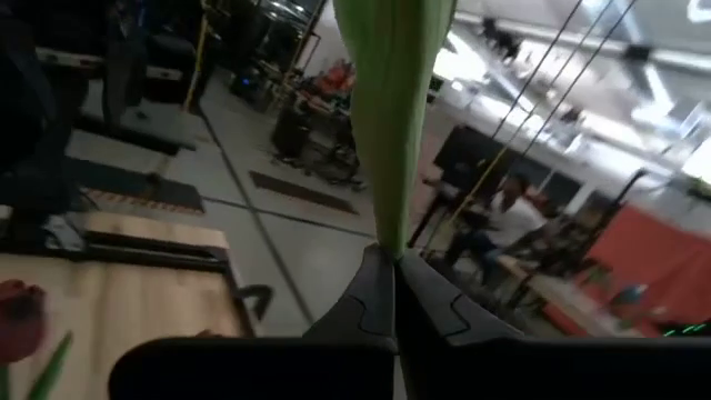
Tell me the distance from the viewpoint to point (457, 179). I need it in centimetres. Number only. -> 299
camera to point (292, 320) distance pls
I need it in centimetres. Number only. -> 214
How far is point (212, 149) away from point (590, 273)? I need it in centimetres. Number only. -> 359
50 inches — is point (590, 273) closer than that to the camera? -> No
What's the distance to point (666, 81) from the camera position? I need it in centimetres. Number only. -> 314
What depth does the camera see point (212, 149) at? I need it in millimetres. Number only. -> 3754
